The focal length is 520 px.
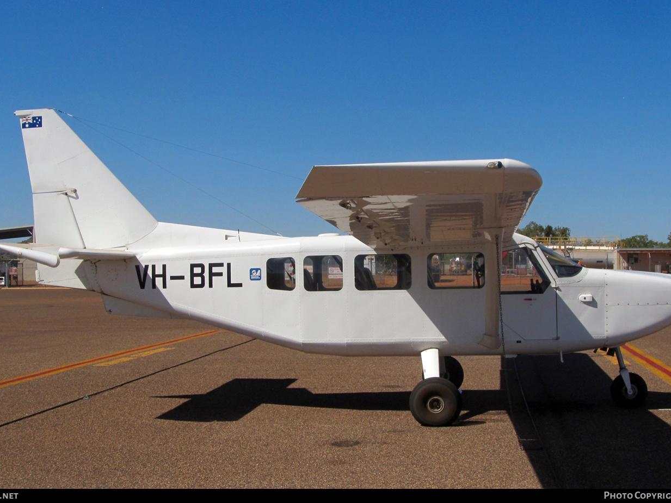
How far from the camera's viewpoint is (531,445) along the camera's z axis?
5.20m

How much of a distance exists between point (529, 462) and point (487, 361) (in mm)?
5566

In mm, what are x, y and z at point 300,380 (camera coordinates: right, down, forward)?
(-584, 2189, 8835)

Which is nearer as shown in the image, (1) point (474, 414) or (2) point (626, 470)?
(2) point (626, 470)

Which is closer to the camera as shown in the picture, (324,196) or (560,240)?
(324,196)

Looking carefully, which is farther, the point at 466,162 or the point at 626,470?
the point at 626,470

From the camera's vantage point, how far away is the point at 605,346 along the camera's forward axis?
21.7 ft

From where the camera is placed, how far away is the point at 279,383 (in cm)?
871

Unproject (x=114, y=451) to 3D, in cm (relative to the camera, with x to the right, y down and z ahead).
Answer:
(-227, 206, 543)

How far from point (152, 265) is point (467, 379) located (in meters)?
5.30

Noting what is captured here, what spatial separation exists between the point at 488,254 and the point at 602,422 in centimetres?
234

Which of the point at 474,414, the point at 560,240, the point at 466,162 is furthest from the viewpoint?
the point at 560,240

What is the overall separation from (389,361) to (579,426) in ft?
16.5

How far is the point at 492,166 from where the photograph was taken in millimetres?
3739

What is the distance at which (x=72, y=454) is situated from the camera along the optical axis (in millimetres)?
5360

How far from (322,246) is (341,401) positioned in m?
2.26

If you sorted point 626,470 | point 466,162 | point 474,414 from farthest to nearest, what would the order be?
point 474,414
point 626,470
point 466,162

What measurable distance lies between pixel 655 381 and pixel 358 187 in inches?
265

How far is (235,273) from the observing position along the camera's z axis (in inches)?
289

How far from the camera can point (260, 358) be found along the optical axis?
11.0 m

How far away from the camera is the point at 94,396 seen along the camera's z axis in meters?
7.85

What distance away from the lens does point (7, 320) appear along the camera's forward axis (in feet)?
65.1

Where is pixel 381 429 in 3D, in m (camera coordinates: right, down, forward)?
(0.54, 2.06, 6.03)
